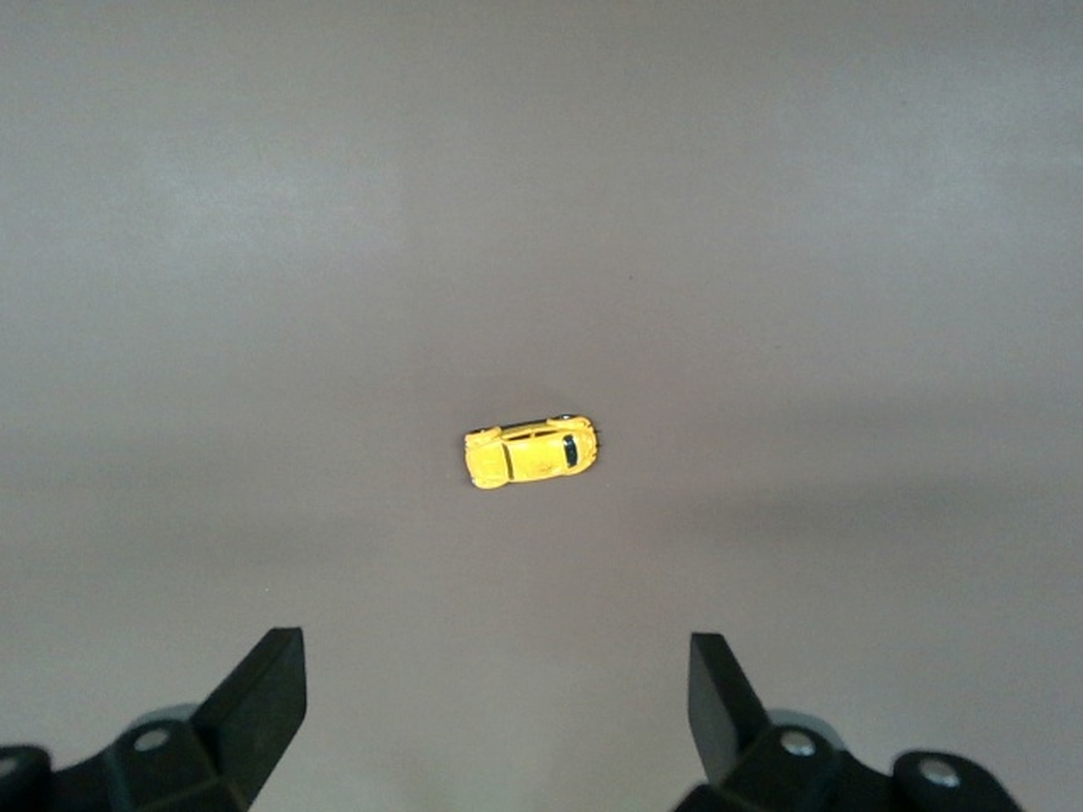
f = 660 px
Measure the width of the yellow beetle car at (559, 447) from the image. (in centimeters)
Roughly 4.5 centimeters.

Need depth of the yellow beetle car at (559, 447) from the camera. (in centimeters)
50.2 centimeters, roughly.

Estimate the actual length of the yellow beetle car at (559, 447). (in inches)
It measures roughly 4.1 inches.

